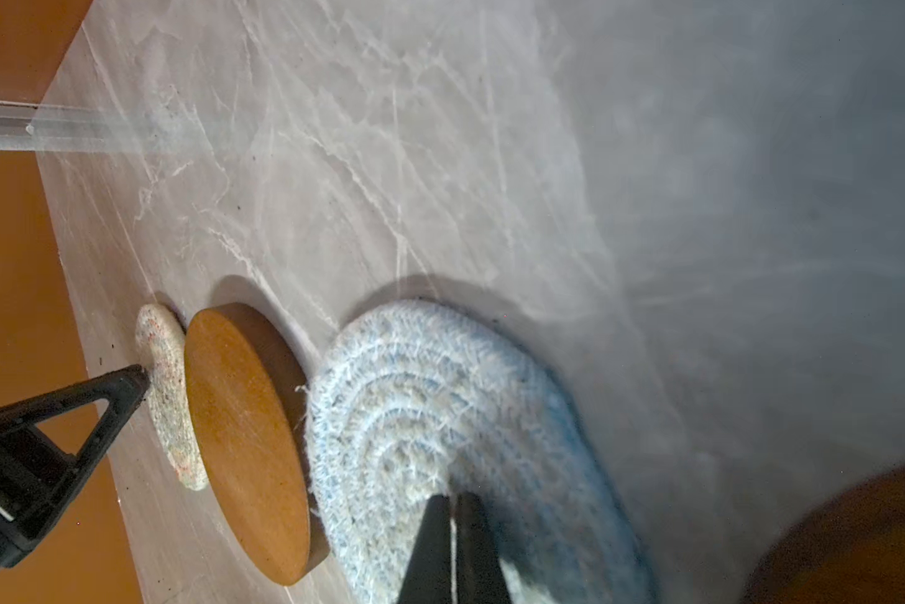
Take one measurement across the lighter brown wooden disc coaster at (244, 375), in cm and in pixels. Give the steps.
True span ≈ 10.7 cm
Edges: (235, 303), (271, 579)
Apparent span = √((271 − 235)² + (579 − 303)²) = 278 px
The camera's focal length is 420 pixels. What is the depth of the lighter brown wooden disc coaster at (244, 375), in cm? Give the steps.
Distance from the camera = focal length × true span ÷ apparent span = 420 × 10.7 ÷ 278 = 16.2 cm
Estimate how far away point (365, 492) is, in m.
0.120
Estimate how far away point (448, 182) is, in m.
0.092
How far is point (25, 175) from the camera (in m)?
0.484
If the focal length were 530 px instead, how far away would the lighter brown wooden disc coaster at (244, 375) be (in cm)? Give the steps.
Distance from the camera = focal length × true span ÷ apparent span = 530 × 10.7 ÷ 278 = 20.4 cm
